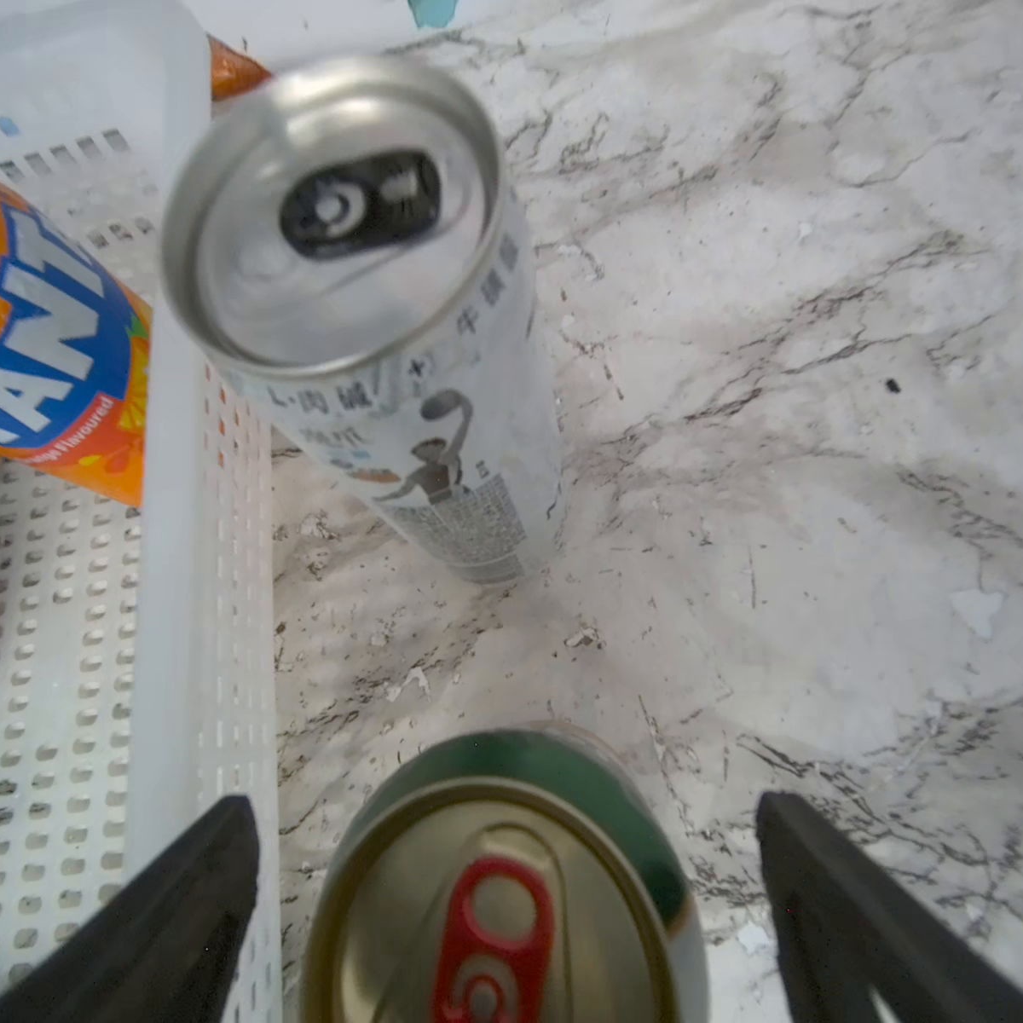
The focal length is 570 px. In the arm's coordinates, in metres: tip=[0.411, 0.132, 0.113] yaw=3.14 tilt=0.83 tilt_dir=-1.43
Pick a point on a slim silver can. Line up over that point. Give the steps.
Slim silver can: pixel (379, 292)
Where the gripper would land: (497, 835)
Error right in the picture ~ -0.010 m
Error up in the picture ~ 0.069 m
Picture right, in the arm's axes = (cos(yaw), sin(yaw)) = (cos(3.14), sin(3.14)) = (-1.000, 0.002)
Picture up, in the arm's axes = (-sin(yaw), cos(yaw)) = (-0.002, -1.000)
Move = error right * picture right + error up * picture up = -0.010 * (-1.000, 0.002) + 0.069 * (-0.002, -1.000) = (0.010, -0.069) m
Goal = tip + move = (0.411, 0.132) + (0.010, -0.069) = (0.421, 0.063) m
Length of the move = sqrt(0.010**2 + (-0.069)**2) = 0.070 m
Lined up already (within 0.02 m)? 0.070 >= 0.02, so no
